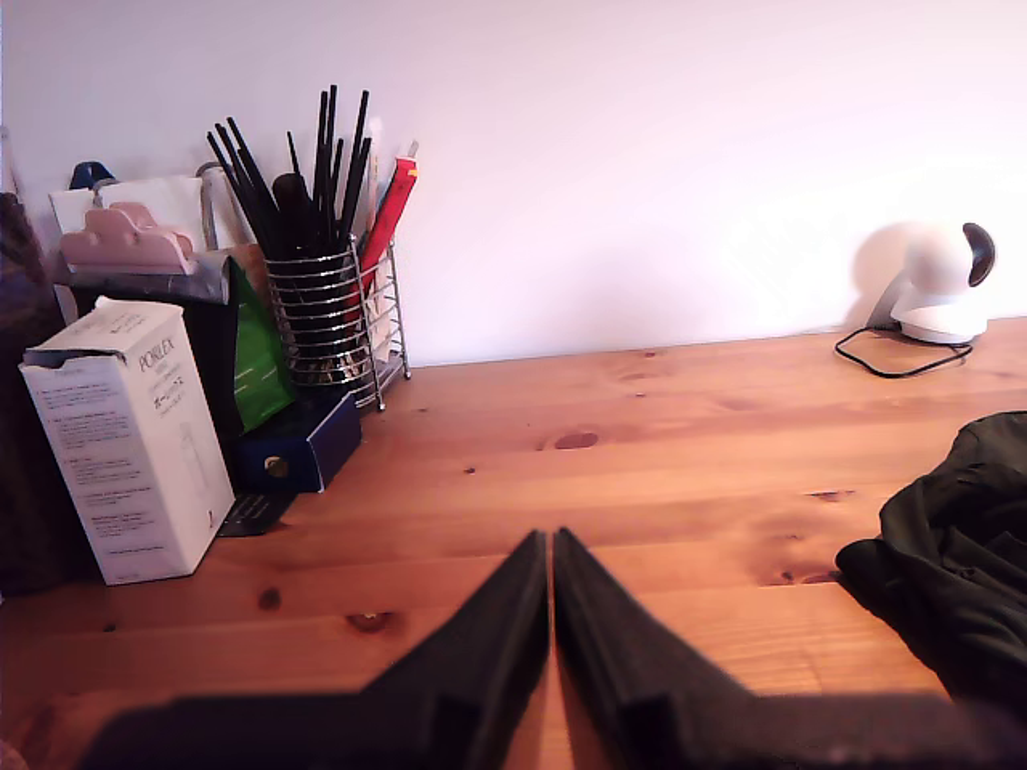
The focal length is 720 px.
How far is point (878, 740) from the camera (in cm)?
5.3
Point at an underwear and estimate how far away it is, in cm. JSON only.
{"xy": [947, 547], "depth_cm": 39.5}
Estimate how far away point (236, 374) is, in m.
0.50
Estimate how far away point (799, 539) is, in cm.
45.5
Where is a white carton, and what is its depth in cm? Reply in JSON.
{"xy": [133, 435], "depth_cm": 40.3}
